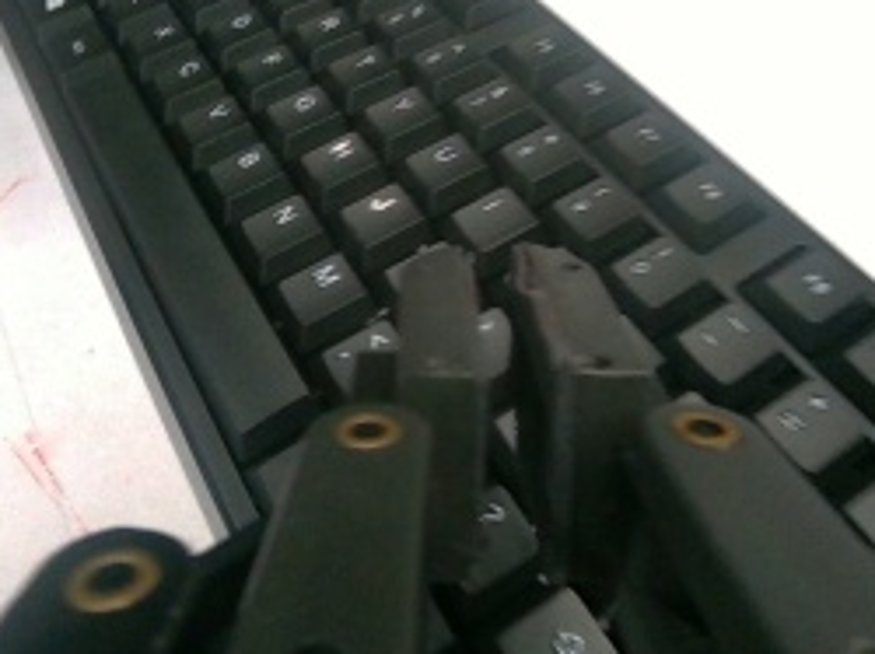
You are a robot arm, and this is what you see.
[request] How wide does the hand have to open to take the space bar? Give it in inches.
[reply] 0.6
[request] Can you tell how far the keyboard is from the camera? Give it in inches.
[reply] 7.1
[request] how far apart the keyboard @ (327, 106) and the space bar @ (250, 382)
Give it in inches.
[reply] 2.8
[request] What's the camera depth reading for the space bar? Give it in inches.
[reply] 5.5
